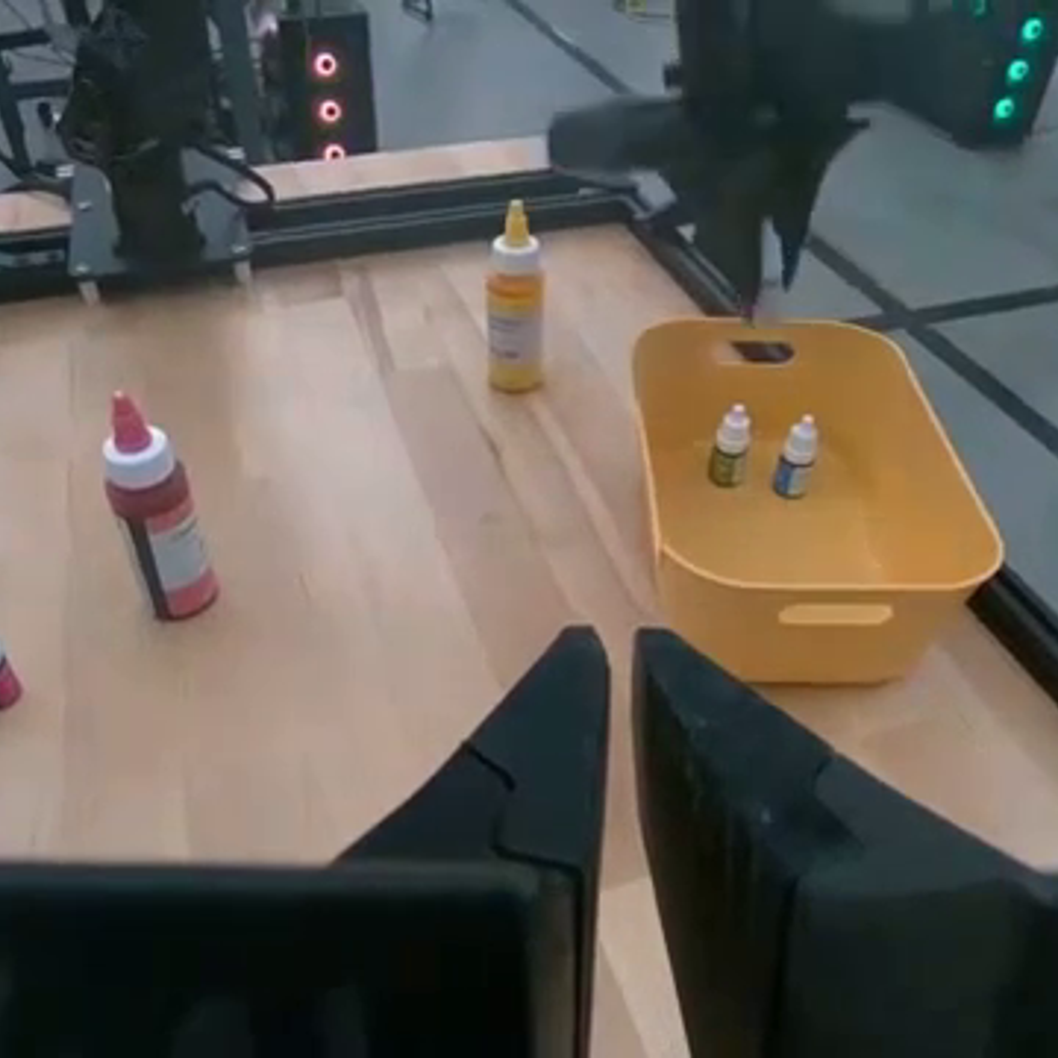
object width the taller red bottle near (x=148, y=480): 3.1 cm
